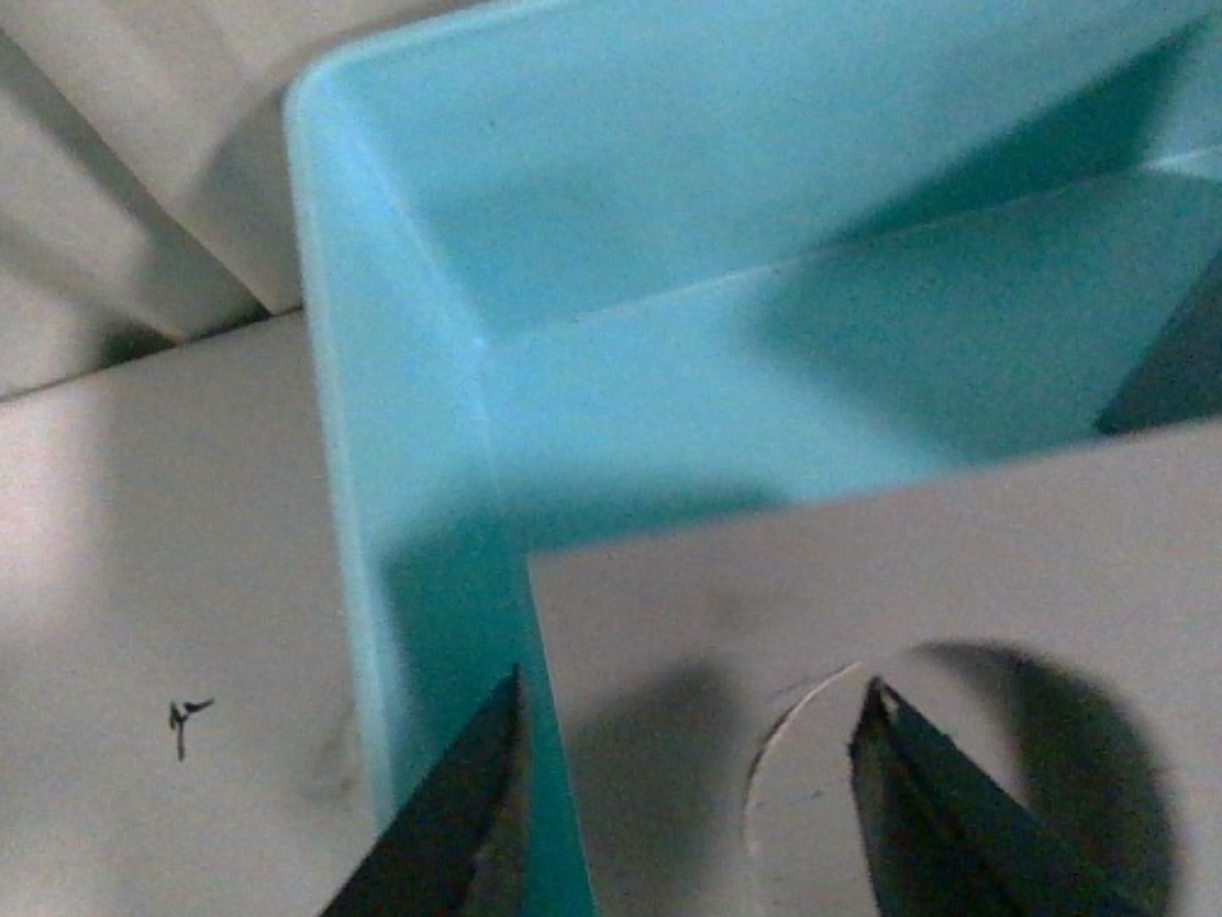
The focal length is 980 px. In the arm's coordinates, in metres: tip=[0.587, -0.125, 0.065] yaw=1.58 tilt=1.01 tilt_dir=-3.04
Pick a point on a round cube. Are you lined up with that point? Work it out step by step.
Round cube: pixel (952, 591)
Going straight down, the gripper lands at: (682, 760)
Error right in the picture ≈ 0.037 m
Error up in the picture ≈ 0.021 m
Picture right, in the arm's axes = (cos(yaw), sin(yaw)) = (cos(1.58), sin(1.58)) = (-0.009, 1.000)
Picture up, in the arm's axes = (-sin(yaw), cos(yaw)) = (-1.000, -0.009)
Move = error right * picture right + error up * picture up = 0.037 * (-0.009, 1.000) + 0.021 * (-1.000, -0.009) = (-0.021, 0.037) m
New position = tip + move = (0.587, -0.125) + (-0.021, 0.037) = (0.566, -0.088) m
Distance to move = sqrt((-0.021)^2 + 0.037^2) = 0.043 m
Lined up (within 0.02 m)? 0.043 >= 0.02, so no
